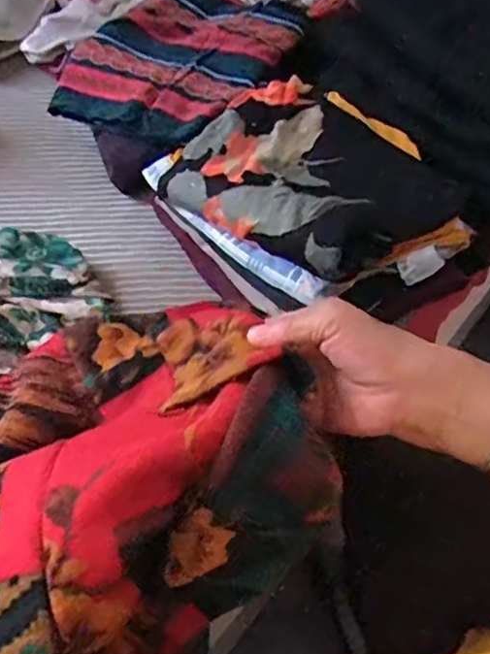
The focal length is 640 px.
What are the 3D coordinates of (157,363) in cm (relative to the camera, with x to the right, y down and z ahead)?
(-6.2, 2.6, 45.5)

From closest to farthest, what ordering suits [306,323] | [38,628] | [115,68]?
1. [38,628]
2. [306,323]
3. [115,68]

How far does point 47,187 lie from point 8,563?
462mm

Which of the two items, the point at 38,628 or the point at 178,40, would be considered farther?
the point at 178,40

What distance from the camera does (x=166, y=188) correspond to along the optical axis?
0.584 m

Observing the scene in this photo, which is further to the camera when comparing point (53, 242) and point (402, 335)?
point (53, 242)

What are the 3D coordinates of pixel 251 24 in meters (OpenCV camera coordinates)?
(0.008, -0.342, 0.724)

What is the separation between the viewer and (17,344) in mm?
509

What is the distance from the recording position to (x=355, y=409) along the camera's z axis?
39.7 centimetres

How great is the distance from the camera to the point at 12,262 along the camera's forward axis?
556 millimetres

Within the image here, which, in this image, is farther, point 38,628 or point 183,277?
point 183,277

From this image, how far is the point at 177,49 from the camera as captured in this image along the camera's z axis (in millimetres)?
708

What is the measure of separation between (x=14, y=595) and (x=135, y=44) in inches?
23.38

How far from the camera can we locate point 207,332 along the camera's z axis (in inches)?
17.54

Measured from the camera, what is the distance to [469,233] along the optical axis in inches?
22.02

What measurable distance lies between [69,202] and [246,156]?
22.3cm

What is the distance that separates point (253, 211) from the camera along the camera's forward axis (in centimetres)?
53.3

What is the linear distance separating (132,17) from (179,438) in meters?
0.558

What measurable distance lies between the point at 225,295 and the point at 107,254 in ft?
0.447

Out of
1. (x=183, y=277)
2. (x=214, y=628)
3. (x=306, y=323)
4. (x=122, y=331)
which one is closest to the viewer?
(x=306, y=323)

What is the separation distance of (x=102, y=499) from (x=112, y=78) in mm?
495

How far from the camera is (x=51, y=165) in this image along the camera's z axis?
2.337ft

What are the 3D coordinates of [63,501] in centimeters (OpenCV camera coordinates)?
(-9.7, 9.3, 33.9)
